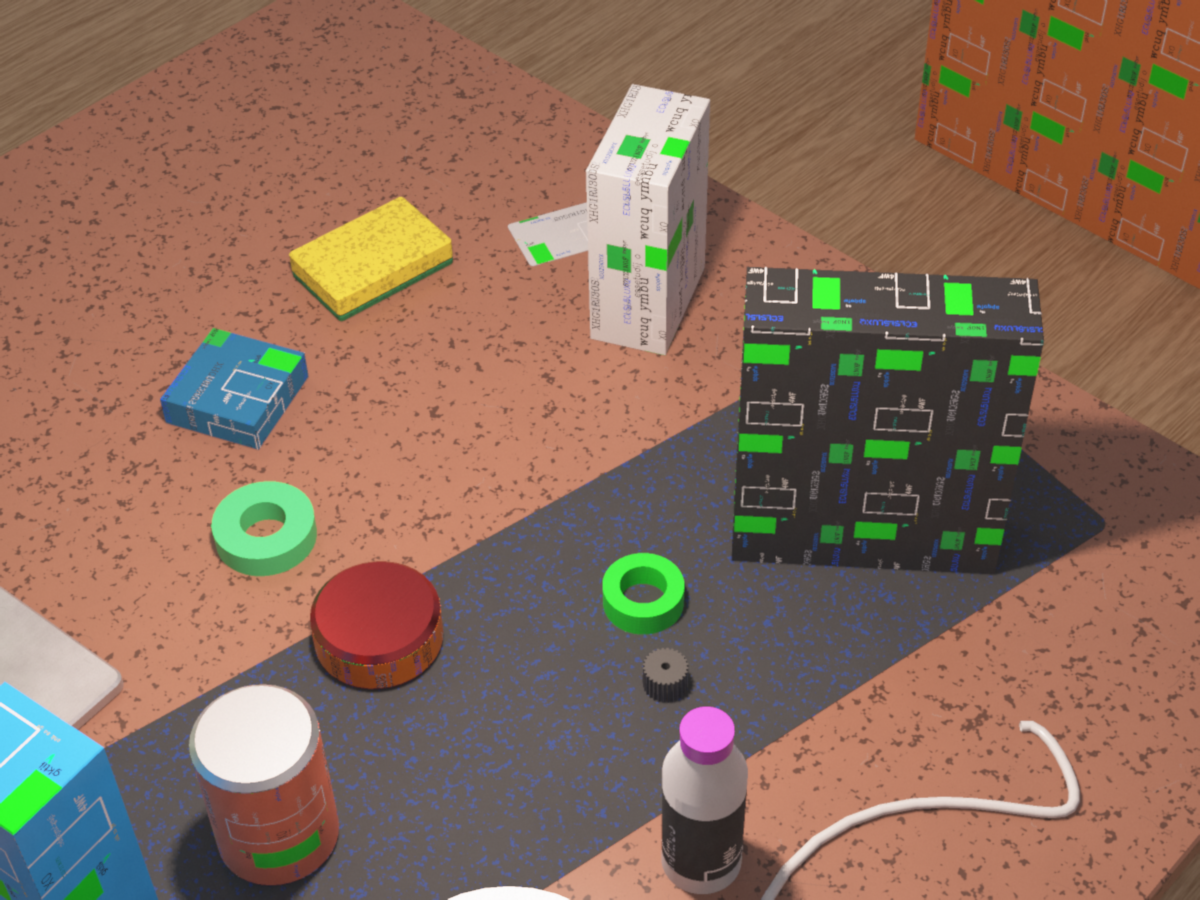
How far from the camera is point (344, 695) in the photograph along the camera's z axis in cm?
126.6

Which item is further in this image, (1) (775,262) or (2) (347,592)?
(1) (775,262)

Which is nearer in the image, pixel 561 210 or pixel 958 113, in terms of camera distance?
pixel 561 210

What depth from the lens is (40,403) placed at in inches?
57.09

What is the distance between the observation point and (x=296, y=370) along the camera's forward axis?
144.0 cm

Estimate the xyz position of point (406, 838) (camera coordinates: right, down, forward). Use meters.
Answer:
(-0.118, 0.237, 1.194)

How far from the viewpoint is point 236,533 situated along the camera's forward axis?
1337 millimetres

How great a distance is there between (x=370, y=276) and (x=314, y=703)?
382 mm

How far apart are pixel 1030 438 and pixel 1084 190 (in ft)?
3.987

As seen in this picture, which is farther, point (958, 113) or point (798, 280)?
point (958, 113)

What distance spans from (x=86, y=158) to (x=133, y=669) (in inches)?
21.47

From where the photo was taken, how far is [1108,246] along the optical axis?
8.386 feet

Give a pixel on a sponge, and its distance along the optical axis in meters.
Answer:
[371,258], 1.516 meters

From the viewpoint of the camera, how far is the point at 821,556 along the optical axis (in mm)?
1326

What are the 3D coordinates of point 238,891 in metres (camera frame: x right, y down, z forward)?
(-0.217, 0.265, 1.171)

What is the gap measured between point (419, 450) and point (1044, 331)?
1254 millimetres

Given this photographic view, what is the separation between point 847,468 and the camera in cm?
125.9

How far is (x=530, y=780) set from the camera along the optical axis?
4.005 ft
